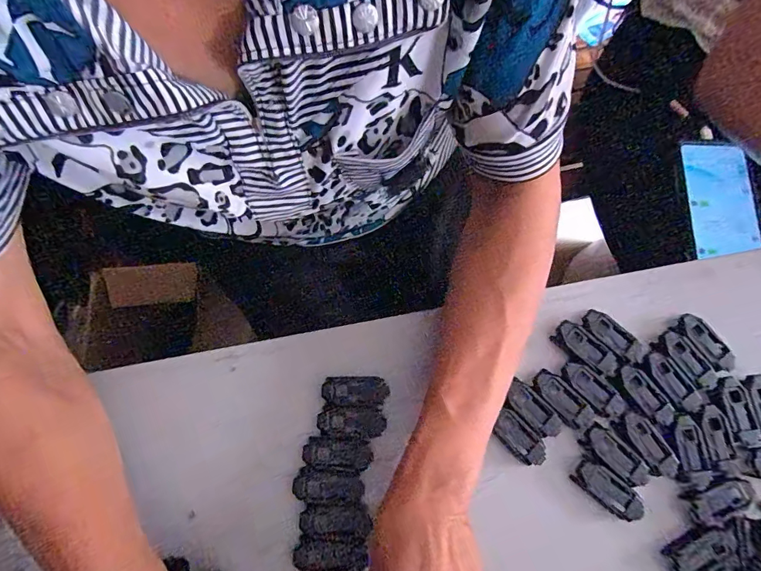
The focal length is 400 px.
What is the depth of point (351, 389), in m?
0.308
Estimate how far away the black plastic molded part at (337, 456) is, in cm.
30.8
